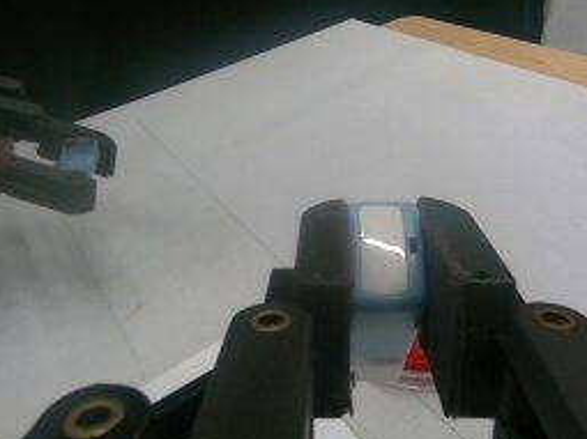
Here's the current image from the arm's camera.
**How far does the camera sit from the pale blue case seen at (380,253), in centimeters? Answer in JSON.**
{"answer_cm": 8.9}

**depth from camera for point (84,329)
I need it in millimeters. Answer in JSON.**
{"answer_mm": 283}

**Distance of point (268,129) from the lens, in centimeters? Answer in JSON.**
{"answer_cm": 42.5}

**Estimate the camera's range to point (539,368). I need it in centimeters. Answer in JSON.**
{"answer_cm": 5.9}

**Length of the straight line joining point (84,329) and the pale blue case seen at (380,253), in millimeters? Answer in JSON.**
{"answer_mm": 239}

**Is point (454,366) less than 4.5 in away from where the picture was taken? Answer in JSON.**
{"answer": true}

